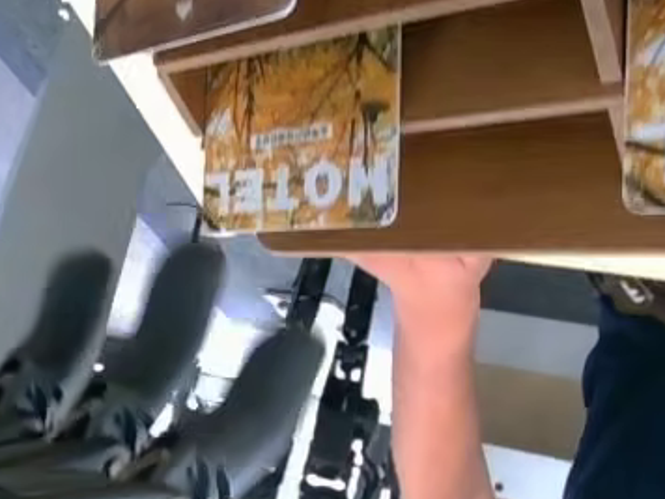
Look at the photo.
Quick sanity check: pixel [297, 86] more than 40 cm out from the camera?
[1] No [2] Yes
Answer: [1] No
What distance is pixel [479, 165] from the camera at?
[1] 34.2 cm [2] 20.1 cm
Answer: [2] 20.1 cm
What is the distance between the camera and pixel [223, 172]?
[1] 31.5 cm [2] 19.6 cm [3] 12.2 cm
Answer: [2] 19.6 cm
